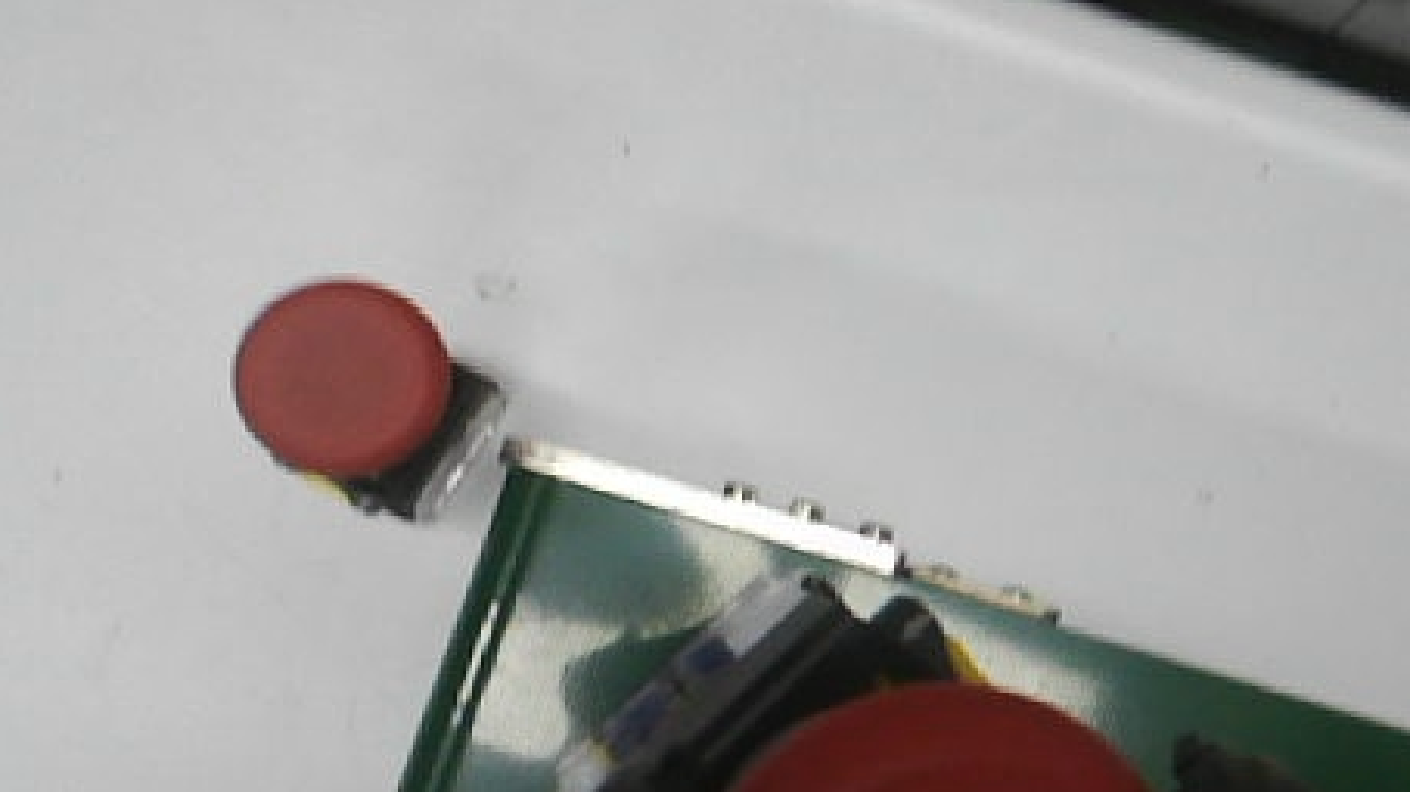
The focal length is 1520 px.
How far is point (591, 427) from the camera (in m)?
0.361
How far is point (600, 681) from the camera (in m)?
0.288
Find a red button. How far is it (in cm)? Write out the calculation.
Location: (346, 371)
Edge pixels: (271, 307), (414, 450)
Apparent span = sqrt((414 - 271)^2 + (450 - 307)^2) = 202 px
Actual span ≈ 3.7 cm
Depth = focal length * actual span / apparent span = 1520 * 3.7 / 202 = 27.8 cm
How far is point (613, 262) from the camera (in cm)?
36.6
